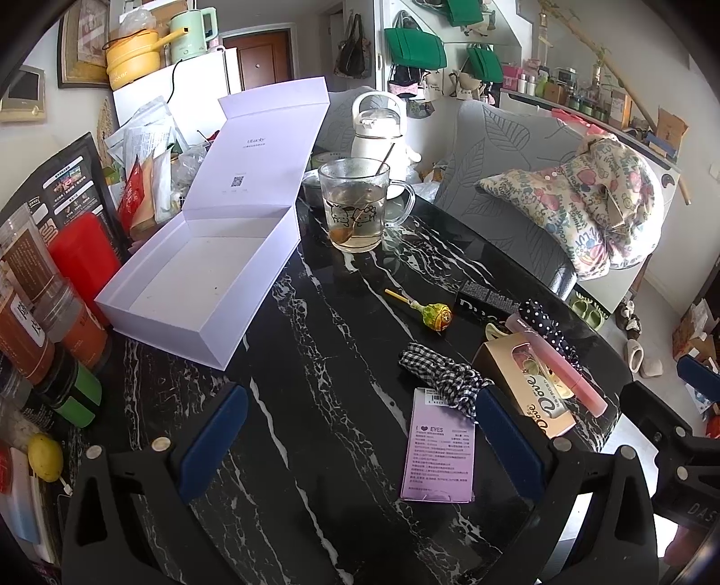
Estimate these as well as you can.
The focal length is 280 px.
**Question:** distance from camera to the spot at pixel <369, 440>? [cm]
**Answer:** 19.7cm.

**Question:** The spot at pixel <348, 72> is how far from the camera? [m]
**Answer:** 1.652m.

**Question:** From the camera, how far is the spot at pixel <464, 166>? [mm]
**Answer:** 558mm.

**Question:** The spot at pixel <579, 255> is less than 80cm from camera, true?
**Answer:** Yep.

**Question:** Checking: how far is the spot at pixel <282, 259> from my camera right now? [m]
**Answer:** 0.344m.

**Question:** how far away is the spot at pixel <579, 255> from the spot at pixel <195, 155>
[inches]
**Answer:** 27.0in.

